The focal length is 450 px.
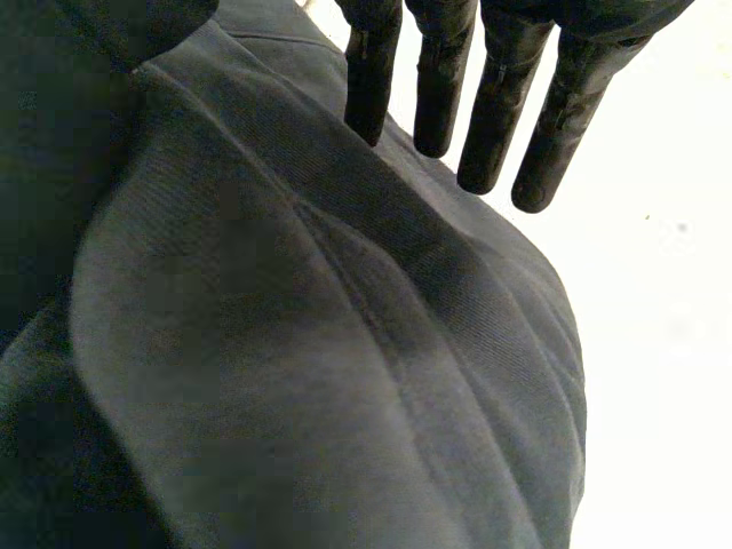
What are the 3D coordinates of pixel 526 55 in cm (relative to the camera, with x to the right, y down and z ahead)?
(4.0, -5.3, 10.9)

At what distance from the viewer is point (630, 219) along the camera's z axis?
55.1 cm

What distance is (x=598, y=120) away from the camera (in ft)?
1.872

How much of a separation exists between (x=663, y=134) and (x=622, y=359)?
277 mm

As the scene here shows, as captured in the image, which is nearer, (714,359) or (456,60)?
(456,60)

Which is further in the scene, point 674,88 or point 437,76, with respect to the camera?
point 674,88

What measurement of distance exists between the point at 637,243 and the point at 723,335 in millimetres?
136

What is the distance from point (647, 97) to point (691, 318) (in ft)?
0.885

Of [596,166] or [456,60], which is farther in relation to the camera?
[596,166]

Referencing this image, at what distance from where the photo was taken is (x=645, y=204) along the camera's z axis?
543mm

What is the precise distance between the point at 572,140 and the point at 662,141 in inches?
21.01

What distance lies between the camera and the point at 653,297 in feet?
1.765

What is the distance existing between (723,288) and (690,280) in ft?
0.104

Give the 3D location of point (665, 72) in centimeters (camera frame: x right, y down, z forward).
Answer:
(36.3, -23.8, 53.5)

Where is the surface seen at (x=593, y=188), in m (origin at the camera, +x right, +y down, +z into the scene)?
(0.296, -0.106, 0.574)

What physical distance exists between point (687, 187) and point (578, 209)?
119 millimetres

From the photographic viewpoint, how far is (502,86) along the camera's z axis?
4.68 inches

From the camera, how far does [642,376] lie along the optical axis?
0.542 m

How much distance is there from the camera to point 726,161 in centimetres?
50.3

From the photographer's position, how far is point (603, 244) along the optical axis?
56.7 cm

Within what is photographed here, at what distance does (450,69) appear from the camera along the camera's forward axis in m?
0.131
